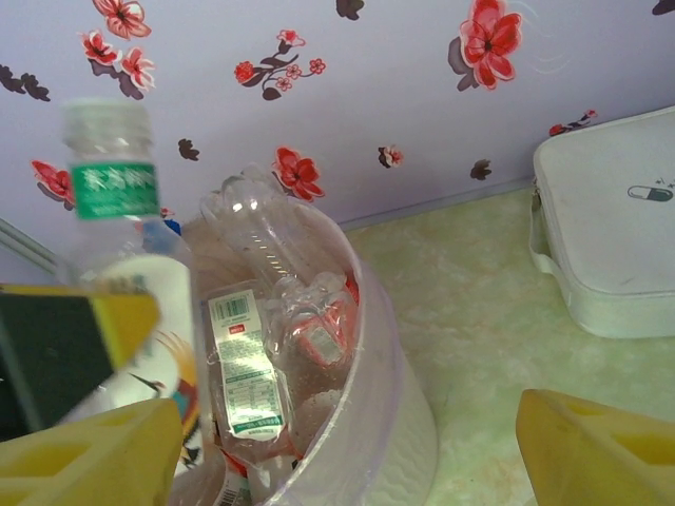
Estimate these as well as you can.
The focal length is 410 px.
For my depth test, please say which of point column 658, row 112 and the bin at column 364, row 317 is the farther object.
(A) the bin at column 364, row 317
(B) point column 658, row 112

B

